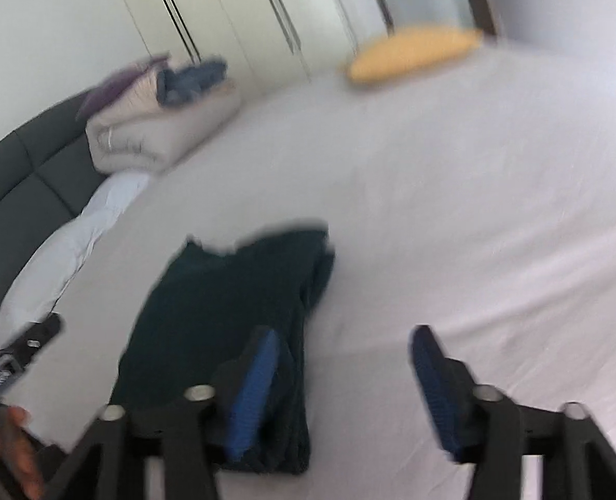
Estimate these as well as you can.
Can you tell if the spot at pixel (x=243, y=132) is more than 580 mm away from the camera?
Yes
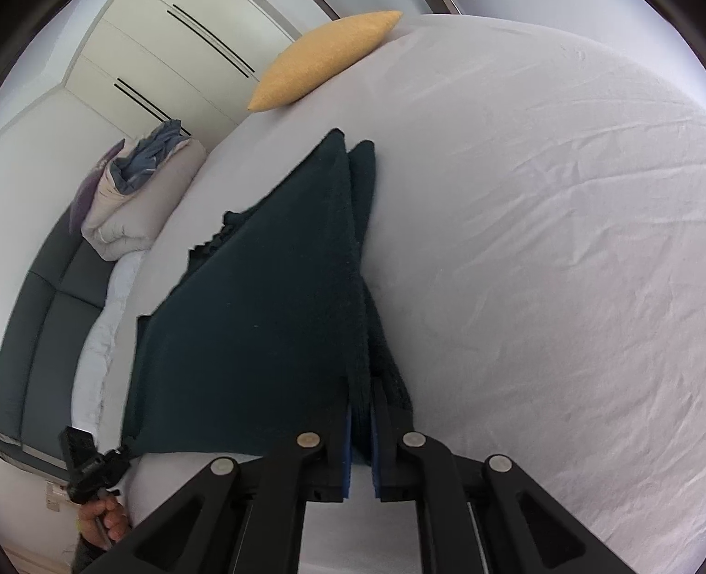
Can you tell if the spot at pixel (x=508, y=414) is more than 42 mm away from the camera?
Yes
